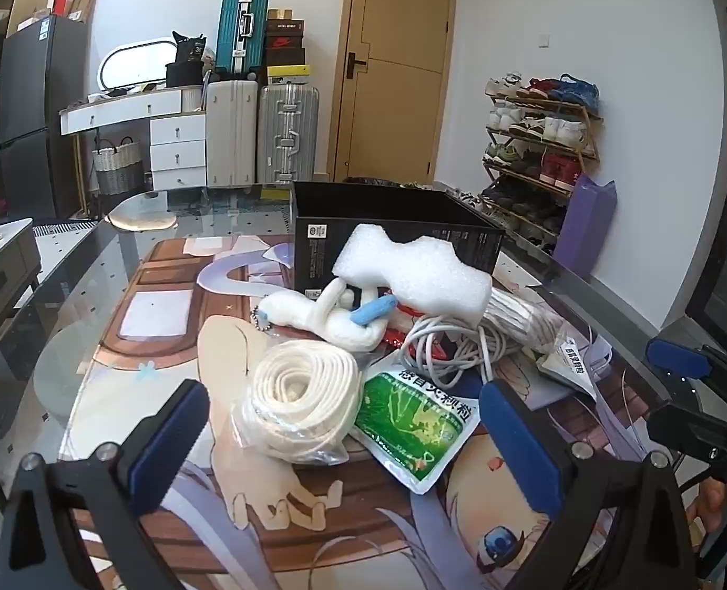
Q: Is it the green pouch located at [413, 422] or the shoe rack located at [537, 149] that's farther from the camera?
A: the shoe rack
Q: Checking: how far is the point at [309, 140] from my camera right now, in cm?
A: 159.1 centimeters
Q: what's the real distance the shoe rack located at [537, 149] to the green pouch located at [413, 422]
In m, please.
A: 1.677 meters
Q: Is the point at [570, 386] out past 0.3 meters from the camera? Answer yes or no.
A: no
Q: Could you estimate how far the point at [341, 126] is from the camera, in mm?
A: 1989 millimeters
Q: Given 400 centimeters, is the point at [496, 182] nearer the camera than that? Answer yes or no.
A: yes
